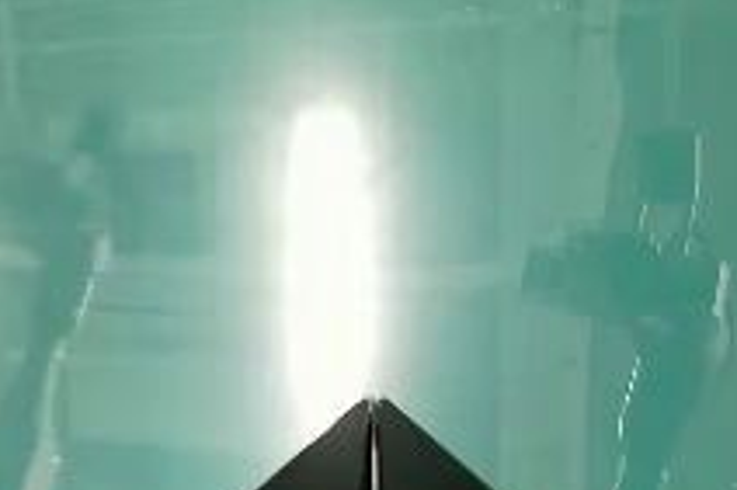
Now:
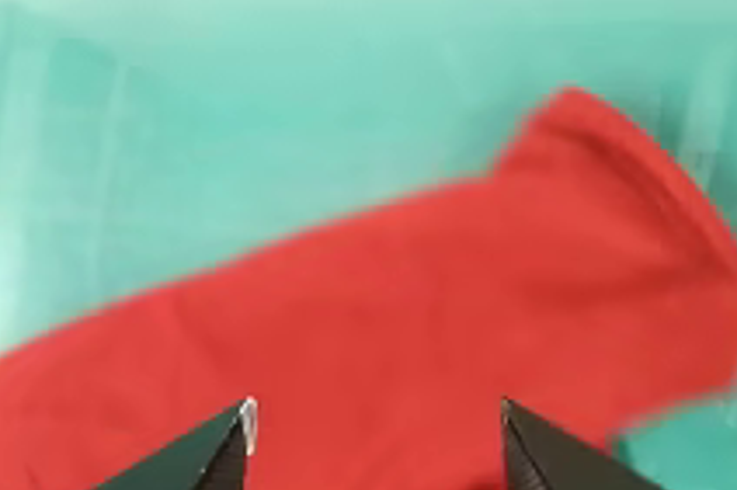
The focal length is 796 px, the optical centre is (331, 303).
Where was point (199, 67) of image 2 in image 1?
out of view
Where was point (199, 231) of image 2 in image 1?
out of view
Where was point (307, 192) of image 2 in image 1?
out of view
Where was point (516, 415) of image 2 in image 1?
on the gripper
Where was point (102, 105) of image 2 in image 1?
out of view
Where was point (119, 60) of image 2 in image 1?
out of view
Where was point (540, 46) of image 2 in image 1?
out of view
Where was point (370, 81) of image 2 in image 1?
out of view
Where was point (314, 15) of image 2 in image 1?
out of view
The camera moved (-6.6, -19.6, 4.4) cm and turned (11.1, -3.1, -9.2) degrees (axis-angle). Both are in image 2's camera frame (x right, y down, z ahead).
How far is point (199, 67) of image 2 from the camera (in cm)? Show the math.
Same point in image 1: out of view, so can't triangulate
Depth ≈ 38.6 cm
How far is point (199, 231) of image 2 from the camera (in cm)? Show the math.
Same point in image 1: out of view, so can't triangulate
Depth ≈ 38.0 cm
